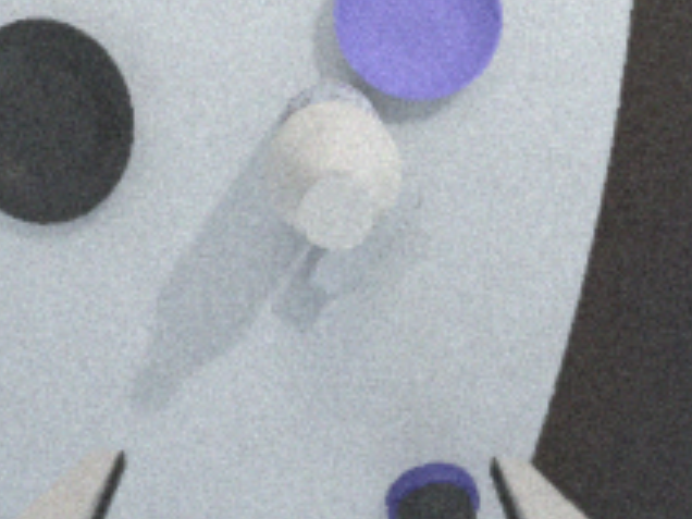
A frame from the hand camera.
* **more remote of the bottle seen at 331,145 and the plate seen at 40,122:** The plate
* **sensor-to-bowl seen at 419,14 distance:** 39.9 centimetres
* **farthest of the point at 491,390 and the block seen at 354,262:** The point at 491,390
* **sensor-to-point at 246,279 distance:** 47.2 centimetres
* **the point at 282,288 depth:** 47.6 centimetres
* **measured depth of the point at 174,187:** 44.3 centimetres
